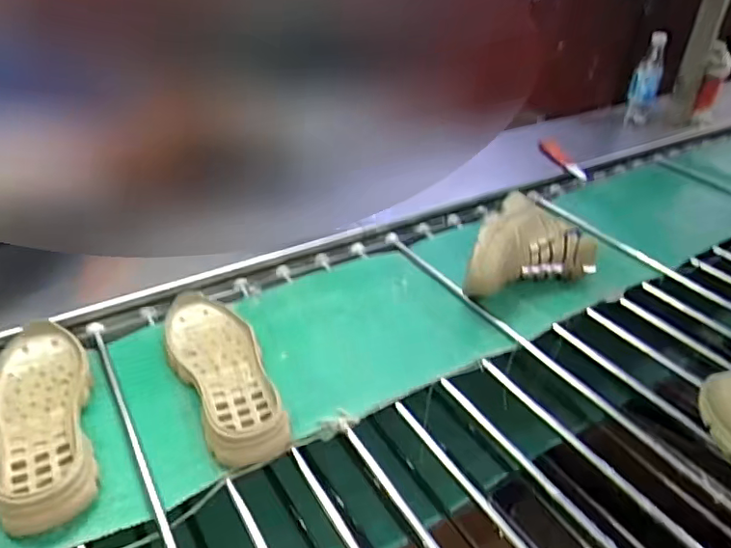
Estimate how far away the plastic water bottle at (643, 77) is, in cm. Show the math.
Edge pixels: (661, 30), (633, 123)
Actual size ≈ 24.0 cm
Size in the image = √((661 − 633)² + (123 − 30)²) = 97 px
Focal length ≈ 560 px
Depth = focal length × actual size / size in the image = 560 × 24.0 / 97 = 138.6 cm
